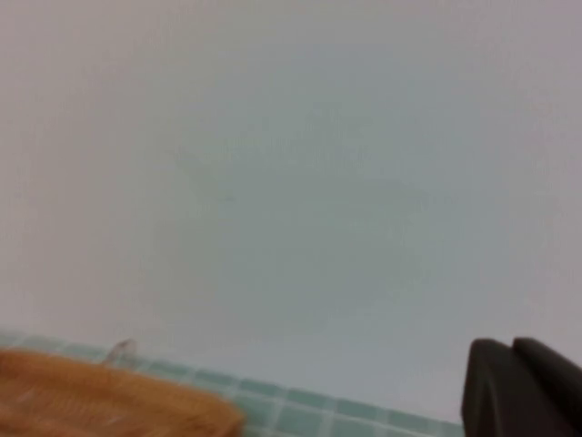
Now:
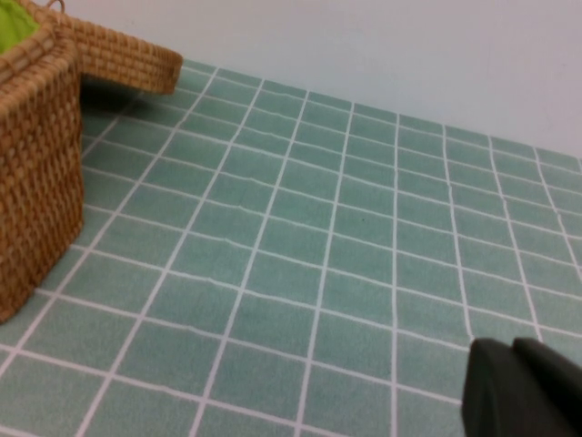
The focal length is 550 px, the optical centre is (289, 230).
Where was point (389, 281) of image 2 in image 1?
out of view
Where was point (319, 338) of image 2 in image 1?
out of view
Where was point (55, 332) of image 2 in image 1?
out of view
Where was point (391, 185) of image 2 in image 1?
out of view
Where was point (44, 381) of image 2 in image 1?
out of view
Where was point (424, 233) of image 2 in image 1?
out of view
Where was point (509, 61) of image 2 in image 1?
out of view
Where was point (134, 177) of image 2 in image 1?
out of view
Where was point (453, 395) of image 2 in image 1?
out of view
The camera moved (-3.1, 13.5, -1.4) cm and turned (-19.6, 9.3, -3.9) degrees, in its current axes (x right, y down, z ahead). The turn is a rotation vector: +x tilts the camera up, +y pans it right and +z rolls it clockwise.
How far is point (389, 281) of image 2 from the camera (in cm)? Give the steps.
Same point in image 1: out of view, so can't triangulate
Depth by eye ≈ 39.8 cm
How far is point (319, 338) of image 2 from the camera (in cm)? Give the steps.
Same point in image 1: out of view, so can't triangulate
Depth by eye ≈ 34.4 cm
